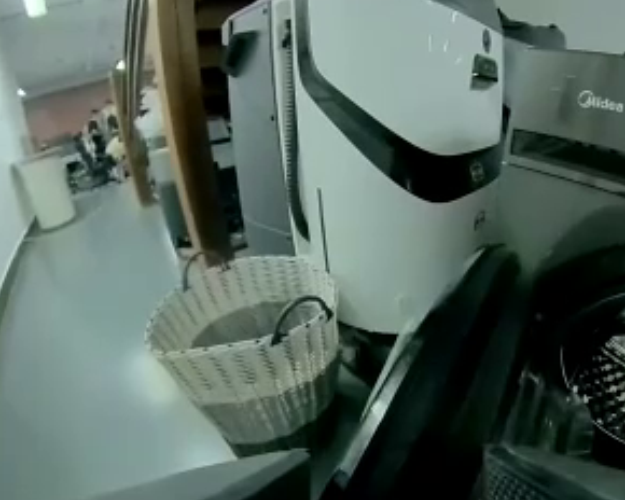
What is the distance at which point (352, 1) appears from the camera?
54.0 centimetres

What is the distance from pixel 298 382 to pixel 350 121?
20.54 inches

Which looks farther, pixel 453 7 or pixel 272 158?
pixel 272 158

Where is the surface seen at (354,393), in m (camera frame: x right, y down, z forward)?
(0.112, 0.425, 0.905)

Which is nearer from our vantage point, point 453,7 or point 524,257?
point 524,257

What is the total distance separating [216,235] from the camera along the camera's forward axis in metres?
1.54

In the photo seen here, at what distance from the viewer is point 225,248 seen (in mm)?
1582

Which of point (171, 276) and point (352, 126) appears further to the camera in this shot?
point (171, 276)

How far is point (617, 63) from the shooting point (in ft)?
0.66

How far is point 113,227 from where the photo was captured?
268.2cm

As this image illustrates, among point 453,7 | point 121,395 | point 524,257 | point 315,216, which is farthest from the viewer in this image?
point 121,395

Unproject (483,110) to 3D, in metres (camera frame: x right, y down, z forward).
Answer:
(0.380, -0.339, 0.669)

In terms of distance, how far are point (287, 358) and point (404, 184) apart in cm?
40.1

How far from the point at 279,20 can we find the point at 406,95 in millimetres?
336

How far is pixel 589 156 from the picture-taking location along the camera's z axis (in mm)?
247

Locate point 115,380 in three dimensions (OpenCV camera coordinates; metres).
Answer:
(-0.751, 0.452, 1.122)

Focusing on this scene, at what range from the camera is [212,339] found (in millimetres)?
844

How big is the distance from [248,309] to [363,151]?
0.53 m

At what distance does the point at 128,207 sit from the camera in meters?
3.12

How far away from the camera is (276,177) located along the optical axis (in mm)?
822

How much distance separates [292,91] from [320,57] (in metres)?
0.10

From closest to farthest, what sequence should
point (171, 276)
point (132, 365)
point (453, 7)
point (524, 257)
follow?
point (524, 257) < point (453, 7) < point (132, 365) < point (171, 276)

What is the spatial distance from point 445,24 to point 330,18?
214 millimetres
